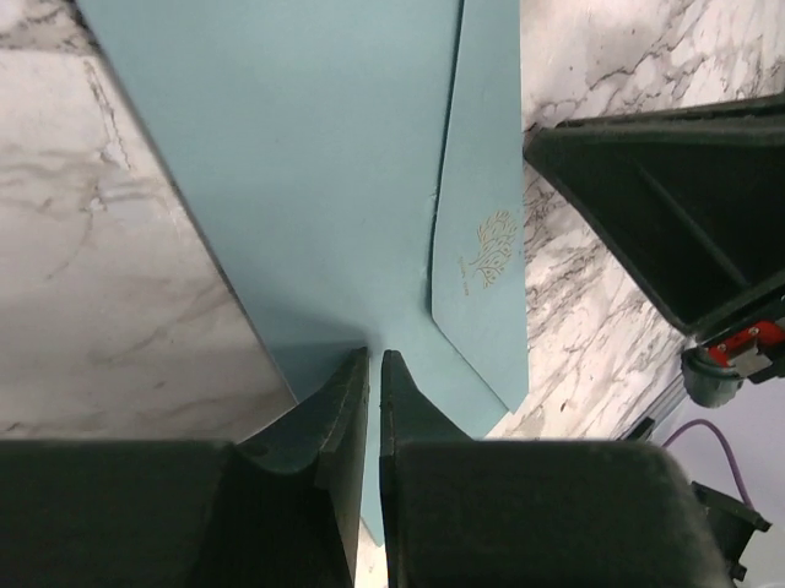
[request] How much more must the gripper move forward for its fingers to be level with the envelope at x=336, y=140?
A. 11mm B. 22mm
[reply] B
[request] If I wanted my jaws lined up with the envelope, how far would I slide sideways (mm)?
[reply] 8mm left
